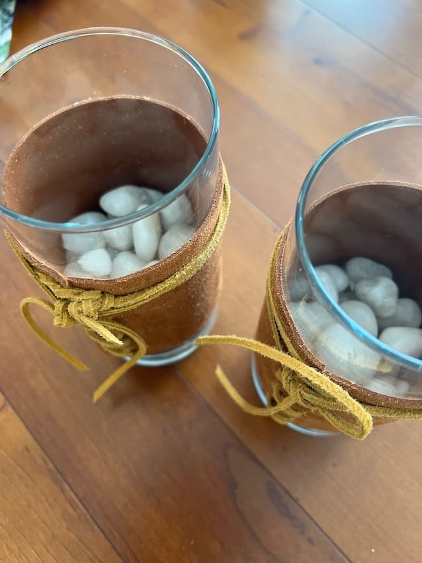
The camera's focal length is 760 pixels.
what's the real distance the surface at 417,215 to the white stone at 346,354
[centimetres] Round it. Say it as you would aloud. Eight centimetres
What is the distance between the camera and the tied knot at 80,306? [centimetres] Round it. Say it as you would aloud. Thirty-one centimetres
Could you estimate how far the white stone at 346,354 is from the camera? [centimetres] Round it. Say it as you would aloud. Twenty-nine centimetres
